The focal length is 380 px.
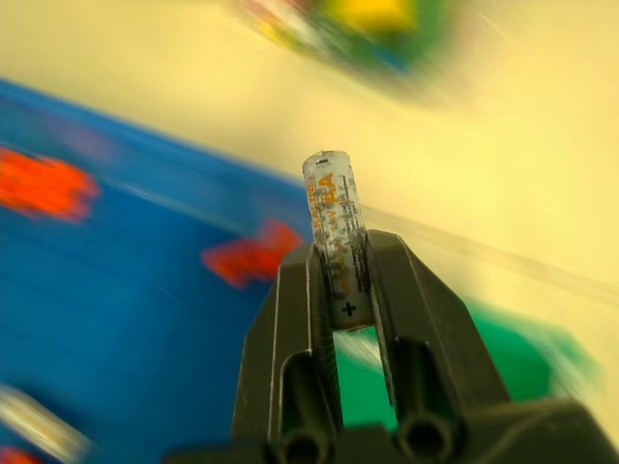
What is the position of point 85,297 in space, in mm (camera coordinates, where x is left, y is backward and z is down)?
(115, -199, 34)

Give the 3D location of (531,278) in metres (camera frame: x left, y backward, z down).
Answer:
(-0.160, -0.266, 0.033)

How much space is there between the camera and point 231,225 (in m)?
0.23

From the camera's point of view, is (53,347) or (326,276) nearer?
(326,276)

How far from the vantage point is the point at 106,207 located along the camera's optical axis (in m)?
0.22

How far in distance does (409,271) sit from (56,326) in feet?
0.62

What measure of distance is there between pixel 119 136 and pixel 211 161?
0.06 metres

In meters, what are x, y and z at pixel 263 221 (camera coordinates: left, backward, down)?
(0.024, -0.228, -0.006)

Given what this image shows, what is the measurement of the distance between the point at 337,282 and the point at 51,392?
166 mm

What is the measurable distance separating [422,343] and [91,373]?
0.18 metres

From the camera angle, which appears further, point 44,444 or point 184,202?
point 184,202

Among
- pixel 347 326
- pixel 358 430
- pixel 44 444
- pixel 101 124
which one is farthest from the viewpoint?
pixel 101 124

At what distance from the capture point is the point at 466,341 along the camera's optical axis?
0.06 m

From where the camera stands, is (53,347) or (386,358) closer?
(386,358)

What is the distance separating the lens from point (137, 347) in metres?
0.19

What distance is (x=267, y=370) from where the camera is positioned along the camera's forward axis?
0.200 feet

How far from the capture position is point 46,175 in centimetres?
21.9

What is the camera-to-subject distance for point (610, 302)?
0.27 meters

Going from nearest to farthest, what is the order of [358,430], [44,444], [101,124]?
[358,430] < [44,444] < [101,124]

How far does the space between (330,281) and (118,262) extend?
16.1 cm

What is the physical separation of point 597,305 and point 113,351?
1.029 feet

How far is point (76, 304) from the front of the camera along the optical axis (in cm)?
19.6

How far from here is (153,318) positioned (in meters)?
0.20
